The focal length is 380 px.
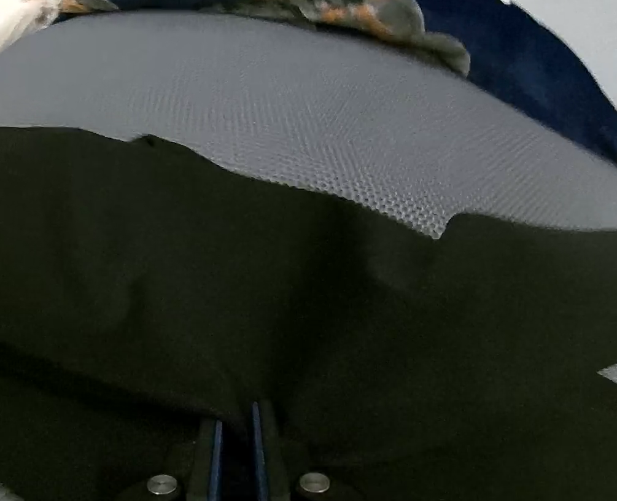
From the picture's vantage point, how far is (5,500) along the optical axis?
4.03 inches

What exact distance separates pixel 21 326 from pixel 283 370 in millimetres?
116

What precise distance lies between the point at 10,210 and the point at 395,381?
8.31 inches

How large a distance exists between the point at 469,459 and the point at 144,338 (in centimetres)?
12.8

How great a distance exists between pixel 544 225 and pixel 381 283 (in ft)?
0.67

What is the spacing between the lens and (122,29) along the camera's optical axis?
428 mm

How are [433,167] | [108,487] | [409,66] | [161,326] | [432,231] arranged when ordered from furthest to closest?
[409,66] > [433,167] > [432,231] > [161,326] > [108,487]

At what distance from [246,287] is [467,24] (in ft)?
1.34

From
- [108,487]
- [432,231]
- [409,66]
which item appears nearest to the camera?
[108,487]

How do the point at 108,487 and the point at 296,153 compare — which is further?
the point at 296,153

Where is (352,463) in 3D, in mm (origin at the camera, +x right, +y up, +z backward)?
(17, -68, -109)

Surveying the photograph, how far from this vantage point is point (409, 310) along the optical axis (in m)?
0.14

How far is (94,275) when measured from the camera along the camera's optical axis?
0.14 m

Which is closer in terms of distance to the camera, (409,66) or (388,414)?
(388,414)

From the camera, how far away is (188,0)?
1.465 feet

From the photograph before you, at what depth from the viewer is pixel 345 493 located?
0.07 metres

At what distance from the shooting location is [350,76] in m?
0.36

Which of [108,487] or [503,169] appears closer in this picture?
[108,487]

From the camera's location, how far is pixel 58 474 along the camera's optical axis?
98 millimetres

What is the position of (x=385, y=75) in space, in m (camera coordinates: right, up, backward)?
(0.088, 0.188, -0.371)

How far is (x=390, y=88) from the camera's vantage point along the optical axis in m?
0.35

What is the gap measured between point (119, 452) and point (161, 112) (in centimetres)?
26.8

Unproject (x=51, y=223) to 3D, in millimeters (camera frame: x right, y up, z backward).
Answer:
(-126, 18, -157)
